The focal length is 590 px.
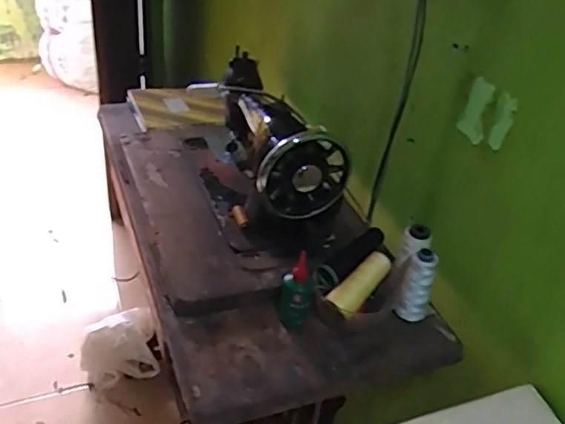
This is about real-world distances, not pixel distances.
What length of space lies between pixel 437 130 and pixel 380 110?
0.14 metres

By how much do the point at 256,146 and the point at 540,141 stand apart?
398mm

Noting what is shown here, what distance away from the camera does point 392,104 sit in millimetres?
982

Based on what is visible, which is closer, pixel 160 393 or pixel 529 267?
pixel 529 267

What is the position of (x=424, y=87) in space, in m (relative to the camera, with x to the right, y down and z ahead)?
(0.219, -0.193, 0.908)

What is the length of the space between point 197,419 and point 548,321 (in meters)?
0.45

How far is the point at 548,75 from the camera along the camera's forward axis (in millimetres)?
699

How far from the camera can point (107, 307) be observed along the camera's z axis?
2626 millimetres

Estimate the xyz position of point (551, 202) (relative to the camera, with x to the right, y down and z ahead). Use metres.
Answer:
(0.335, -0.012, 0.732)

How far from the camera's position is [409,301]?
842mm

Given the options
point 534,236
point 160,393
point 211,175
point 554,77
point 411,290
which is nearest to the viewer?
point 554,77

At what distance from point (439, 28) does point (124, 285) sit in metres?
1.48

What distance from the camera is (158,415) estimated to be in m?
1.55

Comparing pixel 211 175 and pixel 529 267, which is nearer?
pixel 529 267

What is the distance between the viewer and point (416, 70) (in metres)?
0.90

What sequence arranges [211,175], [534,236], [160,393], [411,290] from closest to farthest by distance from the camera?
[534,236], [411,290], [211,175], [160,393]

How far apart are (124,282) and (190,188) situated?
1.08 m

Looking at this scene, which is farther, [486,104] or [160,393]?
[160,393]

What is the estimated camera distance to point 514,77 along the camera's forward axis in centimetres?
75.1

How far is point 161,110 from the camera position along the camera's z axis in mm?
1311

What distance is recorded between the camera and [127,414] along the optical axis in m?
1.55

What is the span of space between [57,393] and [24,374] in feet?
0.40

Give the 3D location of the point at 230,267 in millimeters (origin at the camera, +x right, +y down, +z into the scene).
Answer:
(-78, 84, 886)
